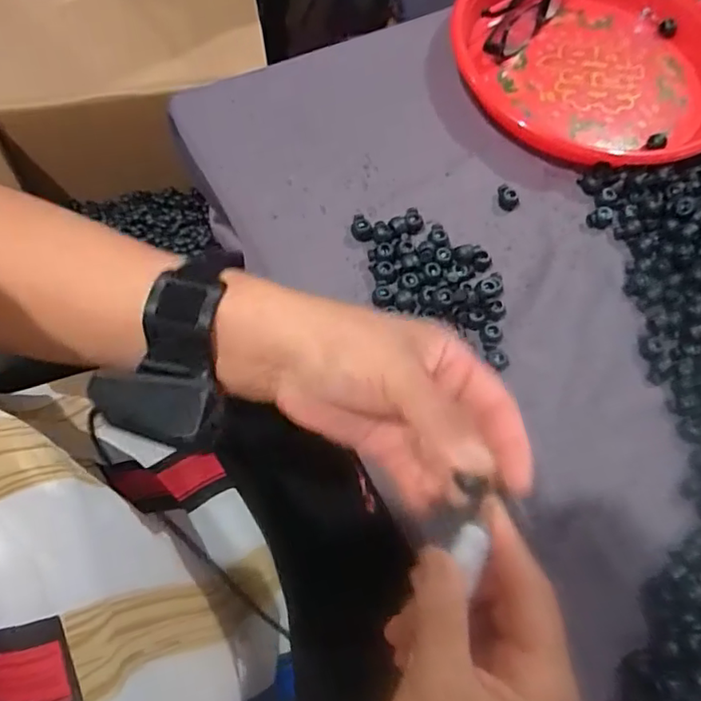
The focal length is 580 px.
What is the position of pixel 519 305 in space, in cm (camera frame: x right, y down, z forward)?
(12.4, -3.2, 44.0)

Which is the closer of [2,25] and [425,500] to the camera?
[425,500]

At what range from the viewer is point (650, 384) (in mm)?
424

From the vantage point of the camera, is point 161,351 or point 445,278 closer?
point 161,351

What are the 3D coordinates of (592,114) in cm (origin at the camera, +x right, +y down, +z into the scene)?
(21.0, -20.5, 53.5)

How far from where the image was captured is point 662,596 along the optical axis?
0.350m

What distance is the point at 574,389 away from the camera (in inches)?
16.57

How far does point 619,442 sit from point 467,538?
20.4 cm

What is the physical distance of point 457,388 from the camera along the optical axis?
0.910 feet

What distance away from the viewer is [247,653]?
0.354 metres

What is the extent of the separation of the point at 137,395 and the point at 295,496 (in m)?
0.218

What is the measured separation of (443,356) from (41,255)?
20.9cm

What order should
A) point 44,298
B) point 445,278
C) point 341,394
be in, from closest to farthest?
1. point 341,394
2. point 44,298
3. point 445,278

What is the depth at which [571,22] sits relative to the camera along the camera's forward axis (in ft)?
1.924

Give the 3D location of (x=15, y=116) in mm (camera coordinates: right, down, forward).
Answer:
(-469, -325, 805)

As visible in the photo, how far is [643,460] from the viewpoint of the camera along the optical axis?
0.399 metres

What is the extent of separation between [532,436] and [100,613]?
11.54 inches

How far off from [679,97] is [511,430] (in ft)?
1.476

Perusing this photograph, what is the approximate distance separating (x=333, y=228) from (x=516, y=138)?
189 mm

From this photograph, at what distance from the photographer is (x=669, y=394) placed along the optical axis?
0.419 m

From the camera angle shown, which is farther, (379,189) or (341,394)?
(379,189)

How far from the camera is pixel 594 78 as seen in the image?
1.830ft

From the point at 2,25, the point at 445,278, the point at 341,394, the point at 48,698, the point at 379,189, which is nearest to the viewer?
the point at 48,698
